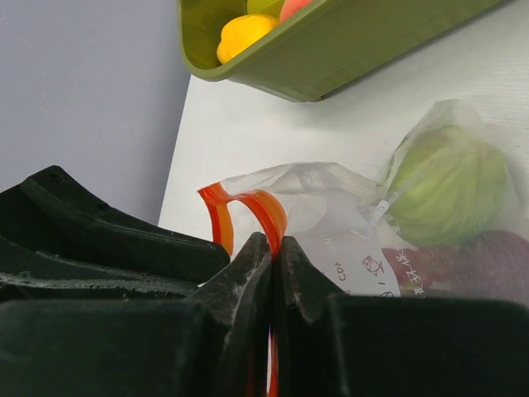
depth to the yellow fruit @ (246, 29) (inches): 14.9
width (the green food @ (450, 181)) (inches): 3.5
